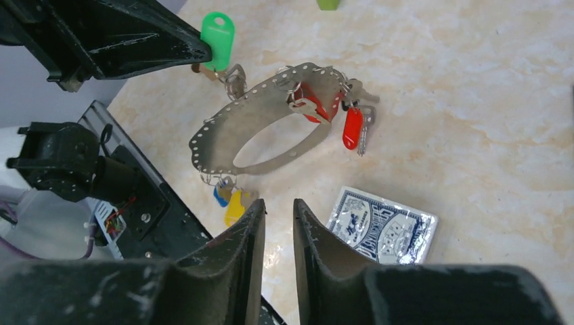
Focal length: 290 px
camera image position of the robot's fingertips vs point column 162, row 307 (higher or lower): higher
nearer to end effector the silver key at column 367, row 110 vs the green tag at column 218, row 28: the green tag
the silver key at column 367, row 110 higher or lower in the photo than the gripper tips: higher
